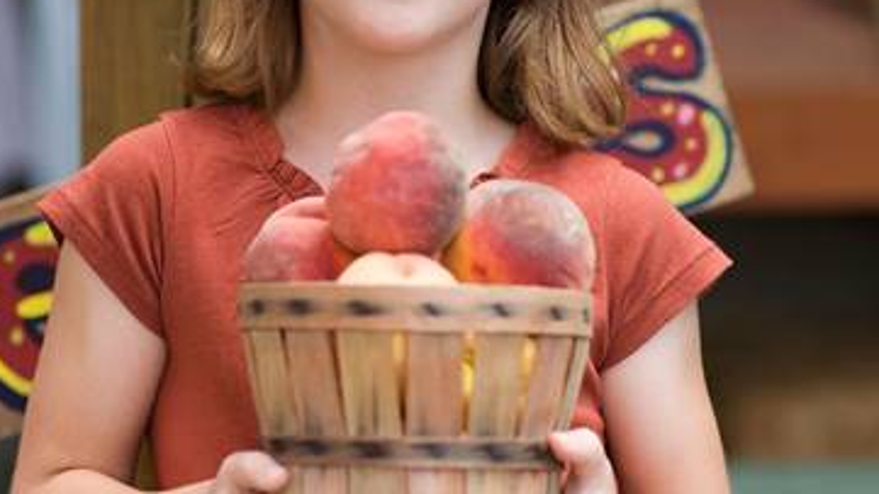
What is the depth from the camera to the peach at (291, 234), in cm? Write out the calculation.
Edges: (244, 256), (353, 256)
True size across the line of sight: about 8.7 cm
Size in pixels = 353 - 244 = 109 px
Focal length: about 2570 px
Depth = focal length * true size / size in pixels = 2570 * 8.7 / 109 = 205.1 cm
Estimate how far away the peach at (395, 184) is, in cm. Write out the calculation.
Edges: (395, 111), (395, 253)
True size across the line of sight: about 11.2 cm
Size in pixels = 253 - 111 = 142 px
Depth = focal length * true size / size in pixels = 2570 * 11.2 / 142 = 202.7 cm
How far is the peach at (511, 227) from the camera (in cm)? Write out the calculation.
Edges: (444, 257), (596, 256)
True size across the line of sight: about 12.1 cm
Size in pixels = sqrt((596 - 444)^2 + (257 - 256)^2) = 152 px
Depth = focal length * true size / size in pixels = 2570 * 12.1 / 152 = 204.6 cm
